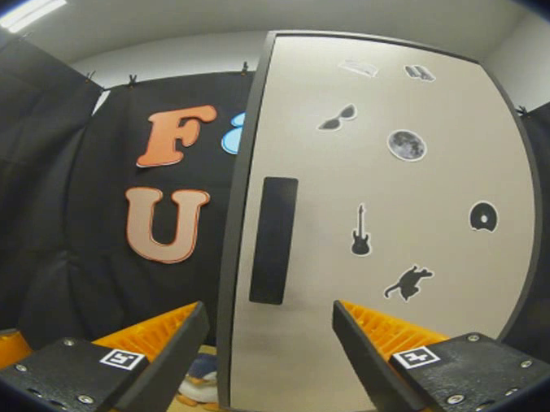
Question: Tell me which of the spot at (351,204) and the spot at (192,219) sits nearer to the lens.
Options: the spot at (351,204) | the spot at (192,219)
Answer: the spot at (351,204)

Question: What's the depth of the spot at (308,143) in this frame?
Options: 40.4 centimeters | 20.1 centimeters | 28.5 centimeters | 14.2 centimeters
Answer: 28.5 centimeters

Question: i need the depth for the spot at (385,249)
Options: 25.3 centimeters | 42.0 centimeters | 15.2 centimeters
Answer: 25.3 centimeters

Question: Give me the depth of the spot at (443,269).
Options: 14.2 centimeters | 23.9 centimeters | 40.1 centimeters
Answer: 23.9 centimeters

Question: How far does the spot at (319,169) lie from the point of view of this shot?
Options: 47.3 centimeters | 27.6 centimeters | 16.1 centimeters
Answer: 27.6 centimeters

